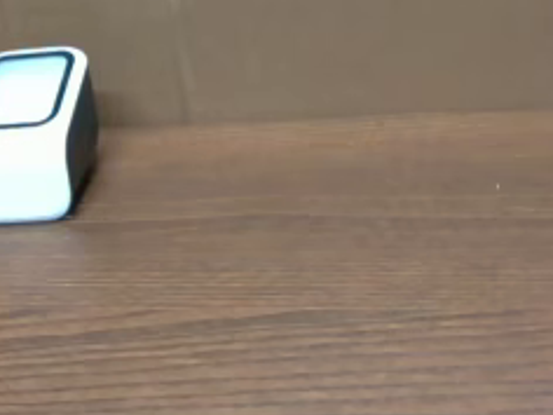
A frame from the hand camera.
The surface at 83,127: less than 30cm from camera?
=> Nope
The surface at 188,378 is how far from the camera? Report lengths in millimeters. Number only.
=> 380
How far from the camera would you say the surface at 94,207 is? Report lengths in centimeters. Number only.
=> 54.0
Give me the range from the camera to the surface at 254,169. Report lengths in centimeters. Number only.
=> 57.1
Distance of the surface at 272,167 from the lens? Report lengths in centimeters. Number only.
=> 57.2
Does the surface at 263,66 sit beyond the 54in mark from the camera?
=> Nope
